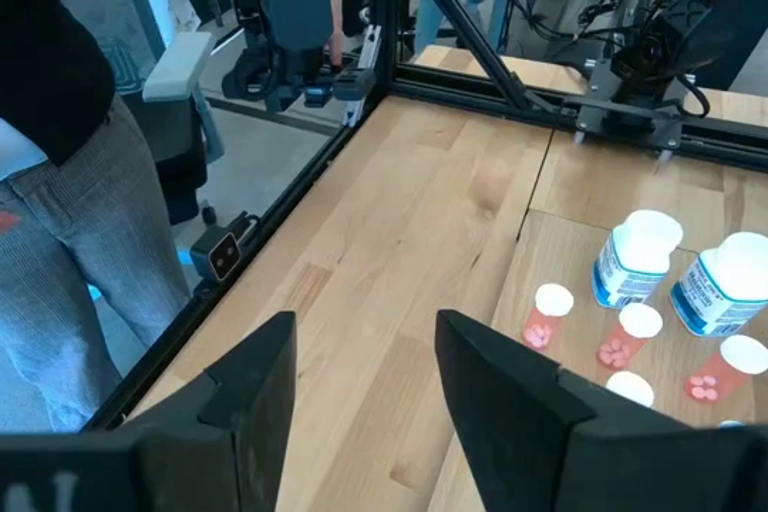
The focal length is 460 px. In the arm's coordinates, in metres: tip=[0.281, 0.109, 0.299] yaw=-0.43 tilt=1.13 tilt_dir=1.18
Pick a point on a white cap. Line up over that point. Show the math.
White cap: pixel (745, 353)
Going straight down, the gripper lands: below the picture
Error right in the picture: about 0.258 m
Error up in the picture: about 0.105 m
Picture right, in the arm's axes = (cos(yaw), sin(yaw)) = (cos(-0.43), sin(-0.43)) = (0.909, -0.417)
Picture up, in the arm's axes = (-sin(yaw), cos(yaw)) = (0.417, 0.909)
Move = error right * picture right + error up * picture up = 0.258 * (0.909, -0.417) + 0.105 * (0.417, 0.909) = (0.278, -0.012) m
Target = tip + move = (0.281, 0.109) + (0.278, -0.012) = (0.559, 0.097) m
Length of the move = sqrt(0.278^2 + (-0.012)^2) = 0.278 m
Lined up to begin with (within 0.02 m)? 0.278 >= 0.02, so no
